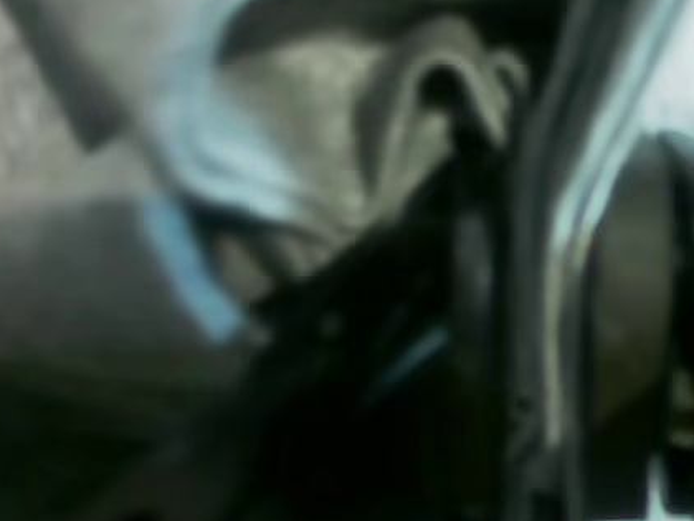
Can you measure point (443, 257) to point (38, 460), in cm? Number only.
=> 6.5
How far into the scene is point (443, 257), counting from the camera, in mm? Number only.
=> 100
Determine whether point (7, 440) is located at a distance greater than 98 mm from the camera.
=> yes
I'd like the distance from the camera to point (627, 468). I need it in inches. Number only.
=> 3.8
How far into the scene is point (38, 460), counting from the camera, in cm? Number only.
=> 13.3
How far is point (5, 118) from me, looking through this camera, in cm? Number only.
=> 14.9
